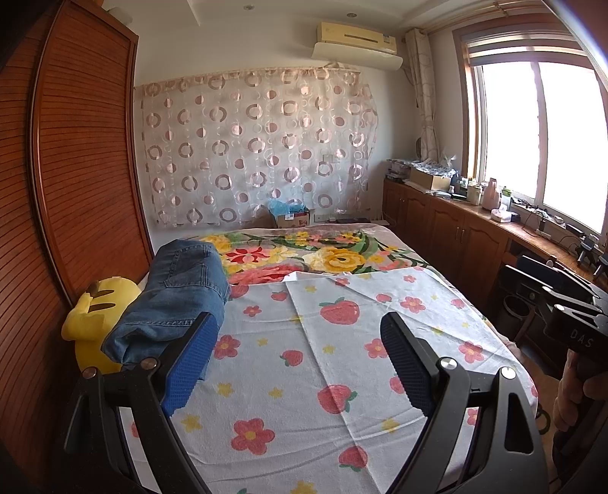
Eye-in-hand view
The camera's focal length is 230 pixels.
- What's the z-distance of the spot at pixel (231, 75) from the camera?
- 1508 mm.
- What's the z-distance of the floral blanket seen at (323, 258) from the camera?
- 1149 mm.
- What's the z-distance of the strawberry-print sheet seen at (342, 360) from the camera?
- 319 mm.
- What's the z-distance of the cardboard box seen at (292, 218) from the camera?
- 1919 mm.
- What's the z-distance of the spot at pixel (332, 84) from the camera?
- 1677 mm.
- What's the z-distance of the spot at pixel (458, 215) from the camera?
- 1294 mm.
